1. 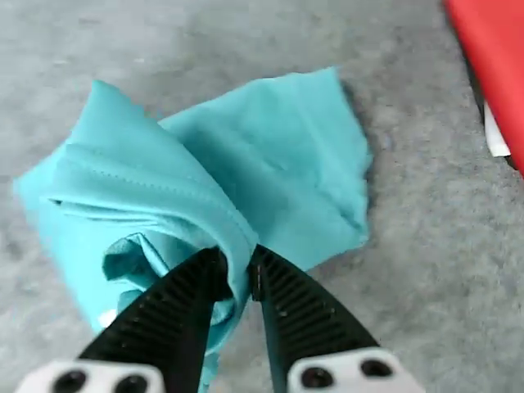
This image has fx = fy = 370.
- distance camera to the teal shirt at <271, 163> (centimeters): 19.3
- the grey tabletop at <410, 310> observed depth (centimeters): 22.9
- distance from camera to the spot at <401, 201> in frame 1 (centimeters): 21.9
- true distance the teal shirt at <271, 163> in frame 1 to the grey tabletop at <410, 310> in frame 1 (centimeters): 12.8
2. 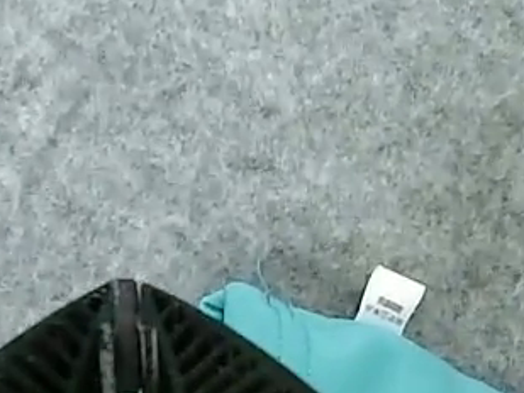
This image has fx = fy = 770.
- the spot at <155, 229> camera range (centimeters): 17.8
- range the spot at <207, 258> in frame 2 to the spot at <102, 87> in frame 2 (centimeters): 4.7
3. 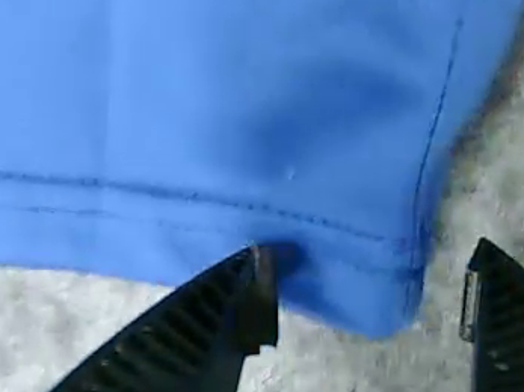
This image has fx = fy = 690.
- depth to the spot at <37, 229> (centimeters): 14.4
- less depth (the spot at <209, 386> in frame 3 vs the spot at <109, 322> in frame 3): spot at <209, 386> in frame 3
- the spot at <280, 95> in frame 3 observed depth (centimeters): 13.3
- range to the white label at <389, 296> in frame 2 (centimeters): 19.1
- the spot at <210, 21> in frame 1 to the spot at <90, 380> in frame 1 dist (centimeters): 18.6
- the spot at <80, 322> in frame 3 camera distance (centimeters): 15.6
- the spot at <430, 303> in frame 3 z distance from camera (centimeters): 14.8
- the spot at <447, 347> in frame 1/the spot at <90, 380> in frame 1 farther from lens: spot at <447, 347> in frame 1
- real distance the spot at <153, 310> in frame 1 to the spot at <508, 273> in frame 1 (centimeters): 22.6
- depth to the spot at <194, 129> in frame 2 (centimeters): 18.0
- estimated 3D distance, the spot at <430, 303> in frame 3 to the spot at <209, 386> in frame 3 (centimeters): 6.6
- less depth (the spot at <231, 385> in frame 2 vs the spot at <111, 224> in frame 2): spot at <231, 385> in frame 2
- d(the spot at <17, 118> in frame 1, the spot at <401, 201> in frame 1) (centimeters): 22.4
